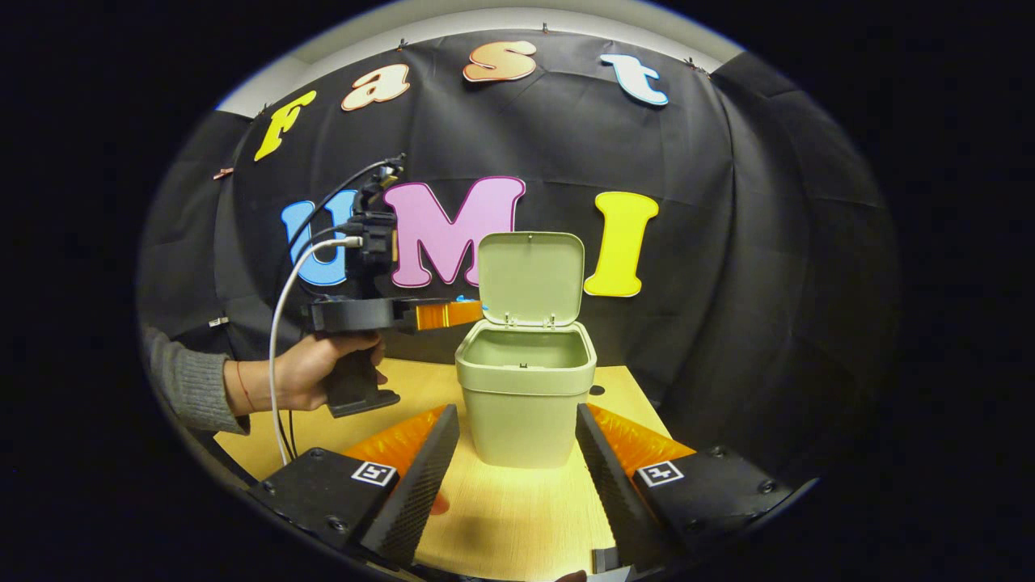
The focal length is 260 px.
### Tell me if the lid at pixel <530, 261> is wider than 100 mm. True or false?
True.

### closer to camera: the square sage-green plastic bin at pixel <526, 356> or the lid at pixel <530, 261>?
The lid.

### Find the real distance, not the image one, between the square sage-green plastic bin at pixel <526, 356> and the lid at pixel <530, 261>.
About 240 mm.

